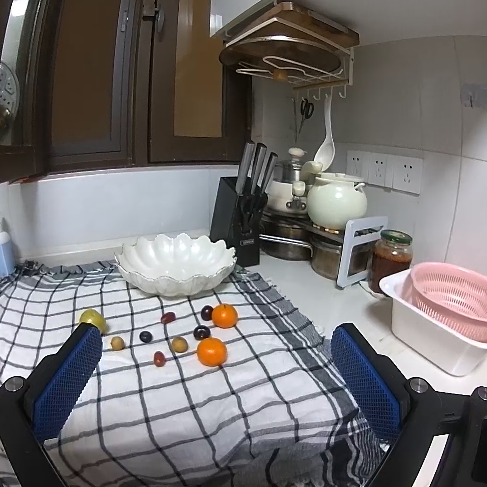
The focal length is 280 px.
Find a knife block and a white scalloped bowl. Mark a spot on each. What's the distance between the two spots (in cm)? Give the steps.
Knife block: at (237, 219), depth ≈ 70.4 cm
White scalloped bowl: at (176, 263), depth ≈ 73.0 cm
Gap in the image plane ≈ 19.3 cm
Depth gap = 73.0 − 70.4 = 2.6 cm
Distance = √(gap in the image plane² + depth gap²) = √(19.3² + 2.6²) = 19.5 cm
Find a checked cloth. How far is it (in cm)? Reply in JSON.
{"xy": [167, 405], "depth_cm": 31.0}
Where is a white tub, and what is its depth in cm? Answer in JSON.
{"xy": [441, 349], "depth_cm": 31.8}
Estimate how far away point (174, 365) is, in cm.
38.7
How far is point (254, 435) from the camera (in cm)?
26.3
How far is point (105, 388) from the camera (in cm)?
32.6
